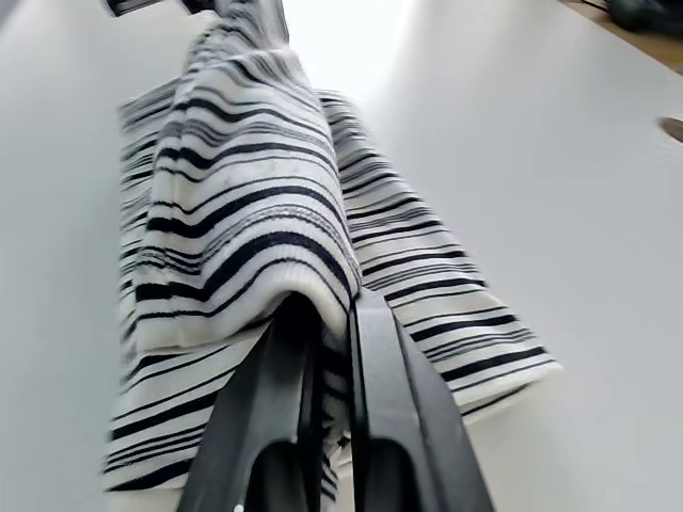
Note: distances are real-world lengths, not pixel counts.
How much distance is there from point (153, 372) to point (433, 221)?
14.2cm

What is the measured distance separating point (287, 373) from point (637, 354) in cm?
17.4

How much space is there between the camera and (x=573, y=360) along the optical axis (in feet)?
0.475

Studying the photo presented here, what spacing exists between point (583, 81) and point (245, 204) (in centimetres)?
40.0

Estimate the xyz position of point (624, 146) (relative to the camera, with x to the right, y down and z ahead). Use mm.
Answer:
(230, -103, 260)

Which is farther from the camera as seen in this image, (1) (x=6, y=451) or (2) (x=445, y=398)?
(1) (x=6, y=451)

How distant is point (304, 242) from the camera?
7.8 cm

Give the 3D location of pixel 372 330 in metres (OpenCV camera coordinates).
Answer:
(0.007, 0.012, 0.070)

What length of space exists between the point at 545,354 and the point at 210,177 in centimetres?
15.4

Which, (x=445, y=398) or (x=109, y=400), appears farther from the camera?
(x=109, y=400)

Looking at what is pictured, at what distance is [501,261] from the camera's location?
0.576 feet

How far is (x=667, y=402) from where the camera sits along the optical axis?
0.139m

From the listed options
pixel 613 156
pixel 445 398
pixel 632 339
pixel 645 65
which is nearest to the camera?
pixel 445 398

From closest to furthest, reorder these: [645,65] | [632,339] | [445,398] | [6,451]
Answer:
[445,398]
[6,451]
[632,339]
[645,65]

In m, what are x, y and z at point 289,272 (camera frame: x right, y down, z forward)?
(-0.011, 0.000, 0.073)

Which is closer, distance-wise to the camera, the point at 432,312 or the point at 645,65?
the point at 432,312

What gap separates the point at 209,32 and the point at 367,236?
0.126 m

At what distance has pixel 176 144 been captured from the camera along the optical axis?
12.1cm

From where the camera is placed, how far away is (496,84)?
30.2cm

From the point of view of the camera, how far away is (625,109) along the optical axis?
0.300 m

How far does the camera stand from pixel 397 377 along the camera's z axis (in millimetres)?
63

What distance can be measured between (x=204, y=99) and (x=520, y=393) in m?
0.166

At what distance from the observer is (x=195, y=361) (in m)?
0.112
